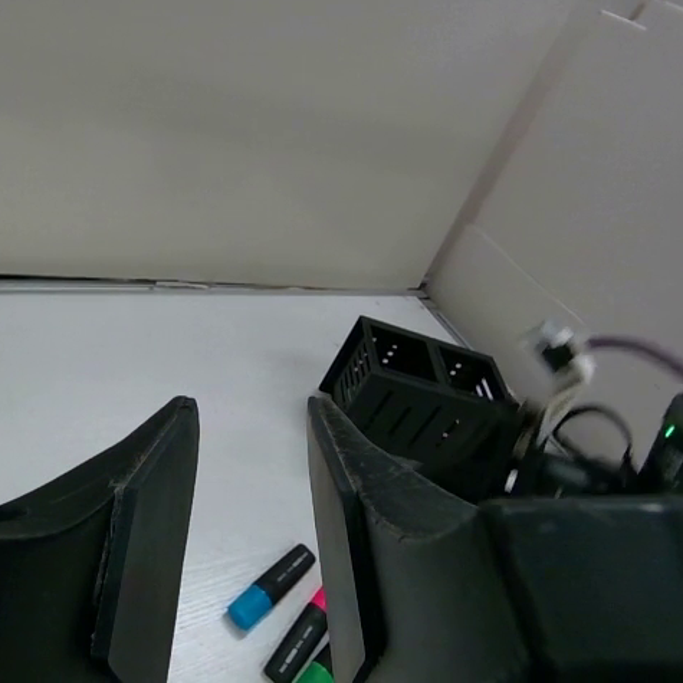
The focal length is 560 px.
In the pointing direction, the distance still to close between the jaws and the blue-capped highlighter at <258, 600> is 0.05 m.
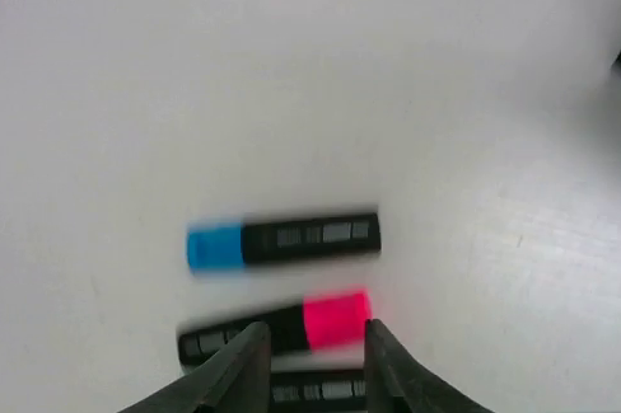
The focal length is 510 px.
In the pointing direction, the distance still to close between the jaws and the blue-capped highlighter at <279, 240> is 0.10 m.
